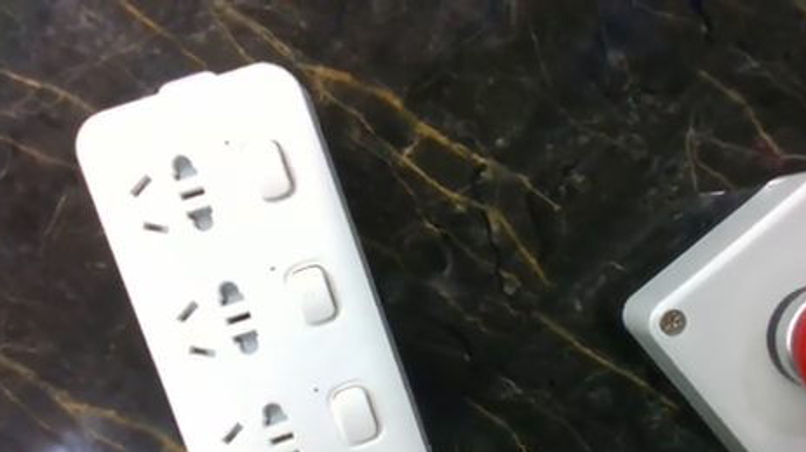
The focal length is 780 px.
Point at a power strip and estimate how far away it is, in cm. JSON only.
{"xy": [202, 157], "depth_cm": 21.5}
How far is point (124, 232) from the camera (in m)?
0.216
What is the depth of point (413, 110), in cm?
28.0
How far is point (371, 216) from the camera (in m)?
0.282
